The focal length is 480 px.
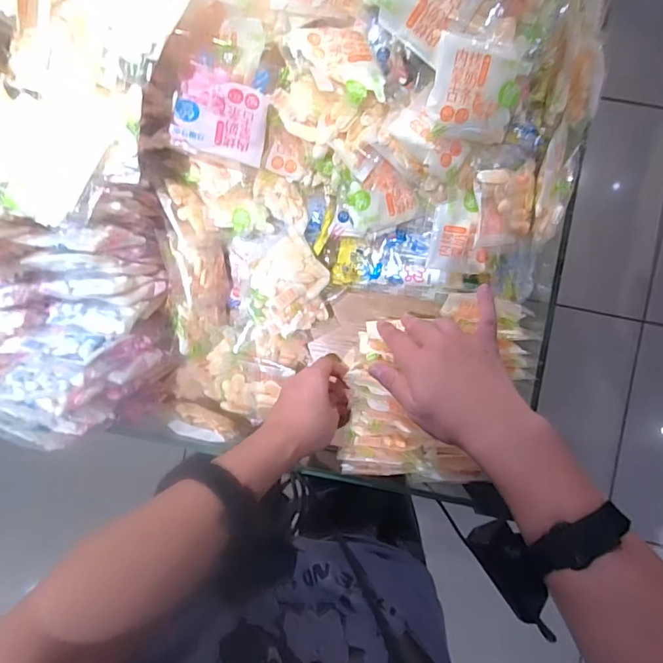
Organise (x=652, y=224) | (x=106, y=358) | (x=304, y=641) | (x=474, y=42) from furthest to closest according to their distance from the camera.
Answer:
(x=652, y=224) > (x=106, y=358) > (x=474, y=42) > (x=304, y=641)

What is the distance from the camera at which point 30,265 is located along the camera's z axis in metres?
0.441

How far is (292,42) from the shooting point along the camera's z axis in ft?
1.387

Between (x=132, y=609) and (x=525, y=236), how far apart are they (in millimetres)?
487

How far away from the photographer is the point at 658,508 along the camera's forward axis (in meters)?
1.448

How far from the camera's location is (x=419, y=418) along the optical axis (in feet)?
1.346

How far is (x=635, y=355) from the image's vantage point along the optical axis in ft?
4.467

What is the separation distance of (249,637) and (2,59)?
18.87 inches

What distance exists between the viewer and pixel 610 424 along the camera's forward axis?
1.351 metres

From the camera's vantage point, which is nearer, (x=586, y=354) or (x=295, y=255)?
(x=295, y=255)

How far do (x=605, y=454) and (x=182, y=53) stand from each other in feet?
4.691

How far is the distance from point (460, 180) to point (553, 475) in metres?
0.299

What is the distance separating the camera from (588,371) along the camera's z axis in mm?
1358

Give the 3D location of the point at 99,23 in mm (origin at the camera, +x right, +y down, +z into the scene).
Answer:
(-171, -227, 351)

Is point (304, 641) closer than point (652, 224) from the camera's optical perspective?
Yes

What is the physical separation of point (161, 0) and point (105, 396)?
13.73 inches

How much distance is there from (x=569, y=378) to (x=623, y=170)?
24.37 inches

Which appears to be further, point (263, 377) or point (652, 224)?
point (652, 224)

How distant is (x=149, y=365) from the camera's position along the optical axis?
1.652 feet

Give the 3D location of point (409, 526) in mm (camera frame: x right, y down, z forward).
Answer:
(98, 243, 595)

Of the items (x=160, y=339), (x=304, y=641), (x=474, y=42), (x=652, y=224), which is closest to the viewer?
(x=304, y=641)

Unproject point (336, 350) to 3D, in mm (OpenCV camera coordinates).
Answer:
(6, 24, 586)

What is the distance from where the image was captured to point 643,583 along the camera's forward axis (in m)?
0.307
